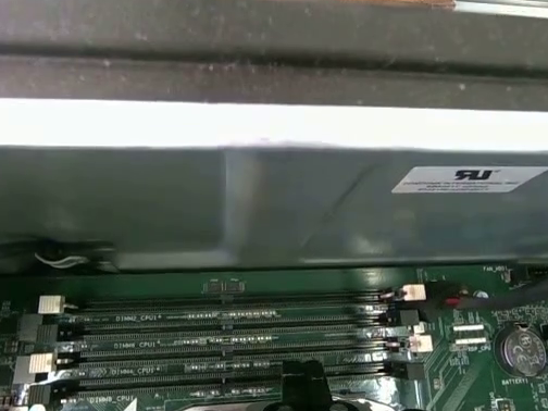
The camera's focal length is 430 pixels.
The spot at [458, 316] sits 19.4 cm from the camera.
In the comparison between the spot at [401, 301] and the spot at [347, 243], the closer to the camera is the spot at [347, 243].
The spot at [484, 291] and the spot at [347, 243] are 8.8 cm apart.
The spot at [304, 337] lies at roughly 18.2 cm from the camera.
